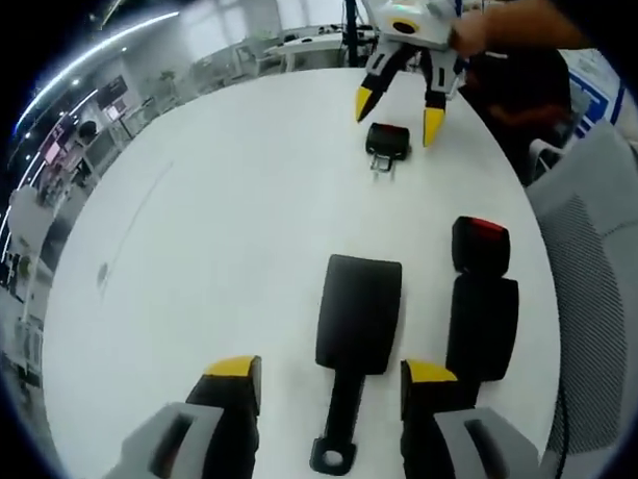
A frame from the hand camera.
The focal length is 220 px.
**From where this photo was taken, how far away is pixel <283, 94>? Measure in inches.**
16.0

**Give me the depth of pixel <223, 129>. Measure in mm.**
351

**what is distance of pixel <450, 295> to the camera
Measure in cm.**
14.9

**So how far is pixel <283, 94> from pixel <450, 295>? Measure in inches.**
19.0

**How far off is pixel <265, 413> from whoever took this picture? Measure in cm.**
12.1

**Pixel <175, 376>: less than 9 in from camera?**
yep

